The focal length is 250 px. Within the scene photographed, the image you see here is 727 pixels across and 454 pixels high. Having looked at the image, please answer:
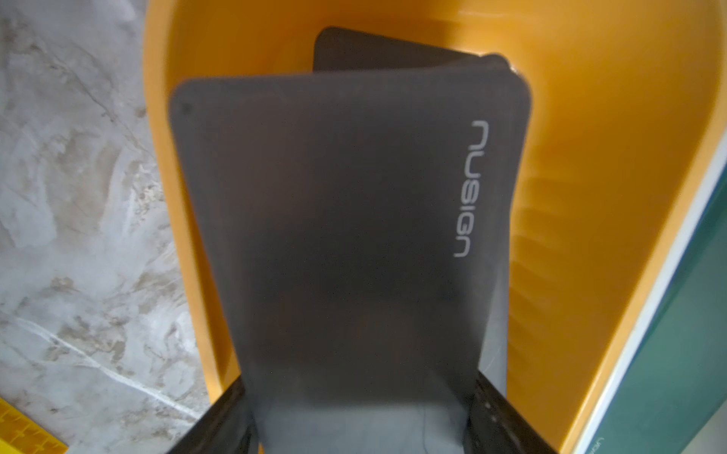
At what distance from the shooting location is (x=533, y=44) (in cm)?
10.6

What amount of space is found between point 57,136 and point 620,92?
0.241m

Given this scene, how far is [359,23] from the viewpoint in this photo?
11.1 centimetres

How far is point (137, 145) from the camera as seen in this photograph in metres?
0.127

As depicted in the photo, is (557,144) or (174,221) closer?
(174,221)

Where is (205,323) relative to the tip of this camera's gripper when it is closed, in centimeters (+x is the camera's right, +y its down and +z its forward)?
(-5.3, -2.3, -0.8)

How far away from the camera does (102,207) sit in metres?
0.136

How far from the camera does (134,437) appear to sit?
0.636 feet

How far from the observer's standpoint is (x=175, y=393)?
0.181 m

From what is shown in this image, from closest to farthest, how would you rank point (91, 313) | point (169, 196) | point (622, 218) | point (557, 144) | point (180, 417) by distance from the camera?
1. point (169, 196)
2. point (622, 218)
3. point (557, 144)
4. point (91, 313)
5. point (180, 417)

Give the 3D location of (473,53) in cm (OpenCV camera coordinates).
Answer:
(5.0, -7.5, 11.1)

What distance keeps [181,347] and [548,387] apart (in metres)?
0.216

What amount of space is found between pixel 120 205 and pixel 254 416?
0.432 feet

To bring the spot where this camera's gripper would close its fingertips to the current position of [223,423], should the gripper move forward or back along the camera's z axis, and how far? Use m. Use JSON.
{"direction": "back", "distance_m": 0.027}

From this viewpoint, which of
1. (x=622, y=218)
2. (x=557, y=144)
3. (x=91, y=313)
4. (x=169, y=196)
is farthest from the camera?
(x=91, y=313)

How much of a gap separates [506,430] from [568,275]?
83 millimetres

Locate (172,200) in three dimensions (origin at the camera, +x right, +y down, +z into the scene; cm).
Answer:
(-5.4, -1.0, 7.3)

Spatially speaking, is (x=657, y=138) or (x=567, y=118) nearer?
(x=657, y=138)

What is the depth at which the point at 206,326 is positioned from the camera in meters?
0.088

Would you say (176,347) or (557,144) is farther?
(176,347)

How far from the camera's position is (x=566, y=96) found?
10.8 cm

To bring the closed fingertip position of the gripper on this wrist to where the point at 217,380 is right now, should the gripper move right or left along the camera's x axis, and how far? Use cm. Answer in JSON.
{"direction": "left", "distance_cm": 5.3}

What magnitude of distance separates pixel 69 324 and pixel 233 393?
16.2 cm

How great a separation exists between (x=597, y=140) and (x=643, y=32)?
3.3 centimetres

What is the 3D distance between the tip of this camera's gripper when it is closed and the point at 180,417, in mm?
180

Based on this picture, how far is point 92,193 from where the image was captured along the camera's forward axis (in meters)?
0.133

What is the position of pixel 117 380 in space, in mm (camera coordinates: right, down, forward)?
(-167, 92, 175)
